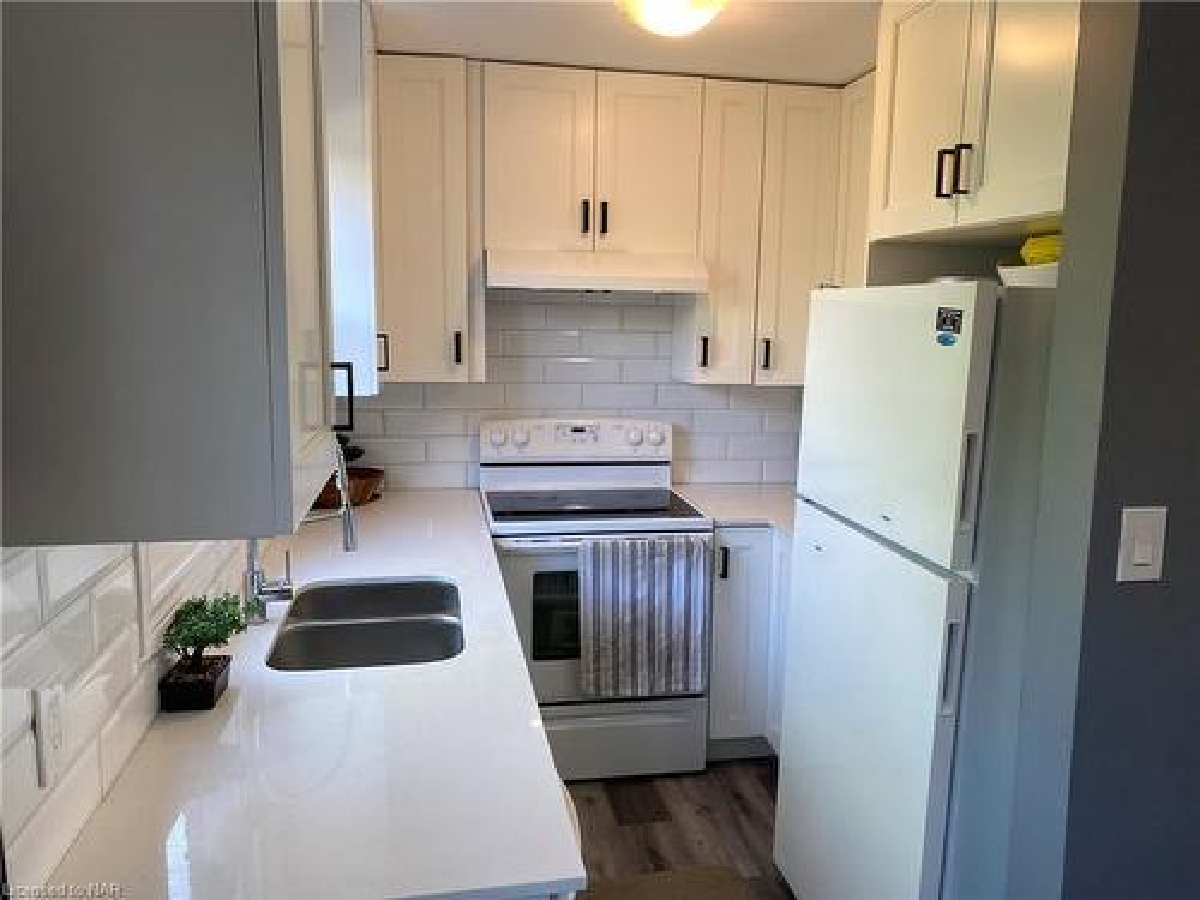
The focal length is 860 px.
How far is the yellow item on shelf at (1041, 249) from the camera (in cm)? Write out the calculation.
Endpoints: (1019, 249), (1063, 249)
Actual span: about 8.5 cm
Span in the image = 1063 - 1019 = 44 px
Distance from the camera = focal length * actual span / span in the image = 860 * 8.5 / 44 = 166.1 cm
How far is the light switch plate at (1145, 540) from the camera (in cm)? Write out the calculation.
Endpoints: (1145, 506), (1138, 582)
Actual span: about 12.1 cm
Span in the image = sqrt((1145 - 1138)^2 + (582 - 506)^2) = 76 px
Distance from the camera = focal length * actual span / span in the image = 860 * 12.1 / 76 = 136.9 cm
